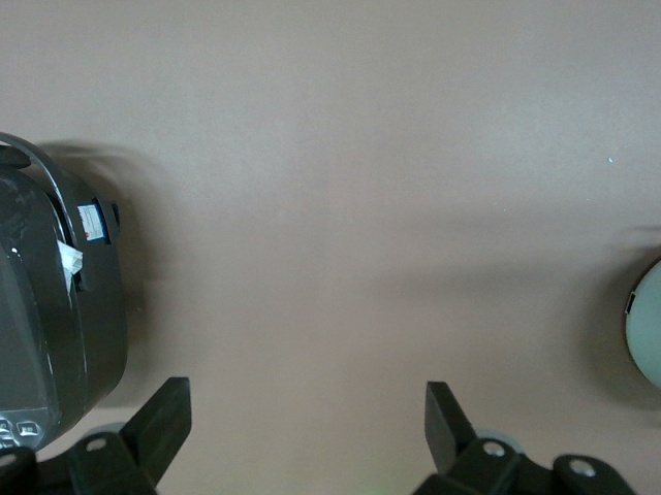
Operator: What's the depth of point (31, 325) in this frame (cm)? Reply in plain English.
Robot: In camera coordinates, point (31, 325) has a depth of 42.9 centimeters.
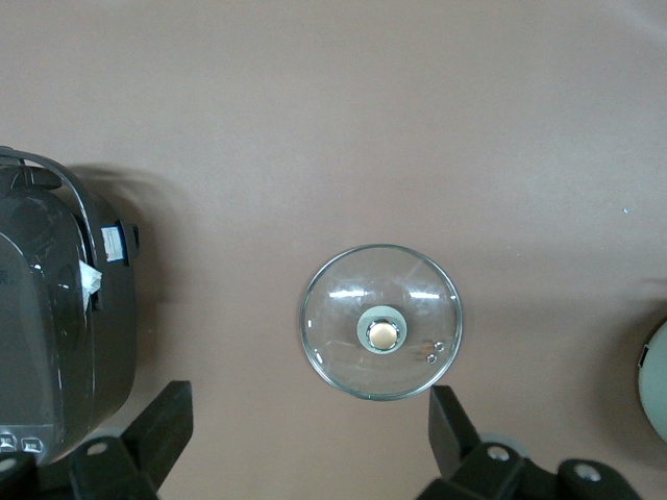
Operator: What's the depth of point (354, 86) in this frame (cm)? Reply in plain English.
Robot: In camera coordinates, point (354, 86) has a depth of 57.7 centimeters.
